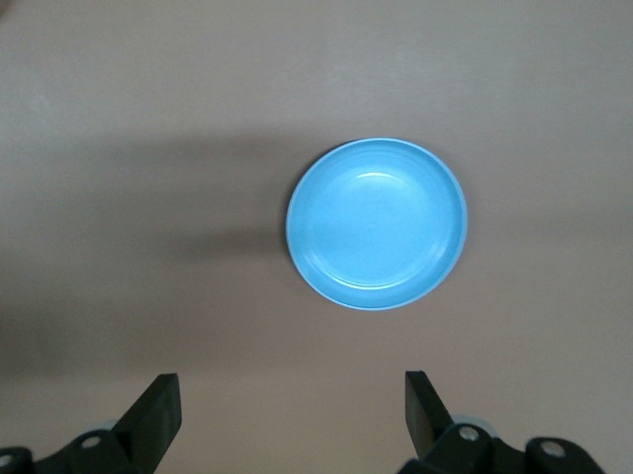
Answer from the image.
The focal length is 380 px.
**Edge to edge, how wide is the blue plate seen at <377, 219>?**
Roughly 0.196 metres.

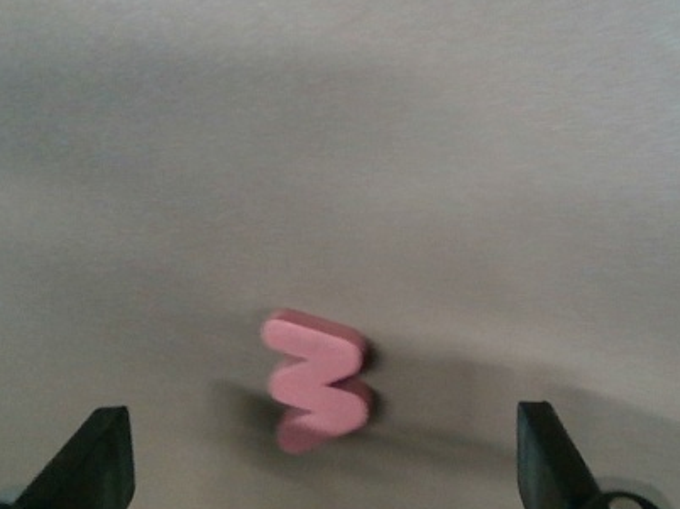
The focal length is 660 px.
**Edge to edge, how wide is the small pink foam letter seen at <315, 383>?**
Roughly 0.023 metres.

